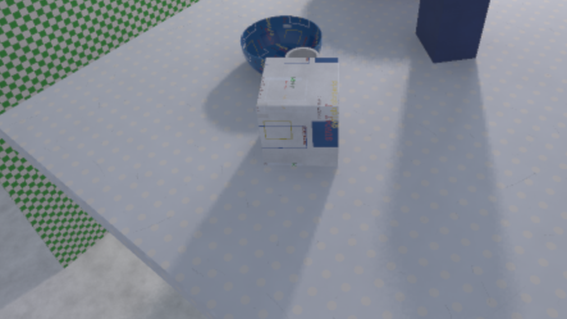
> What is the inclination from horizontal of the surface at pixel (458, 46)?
90°
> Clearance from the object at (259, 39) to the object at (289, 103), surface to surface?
6.4cm
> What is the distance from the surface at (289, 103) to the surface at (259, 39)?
26.9cm
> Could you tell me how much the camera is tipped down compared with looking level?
47°
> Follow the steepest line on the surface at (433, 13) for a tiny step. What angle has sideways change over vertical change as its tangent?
0°
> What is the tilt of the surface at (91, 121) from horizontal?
0°
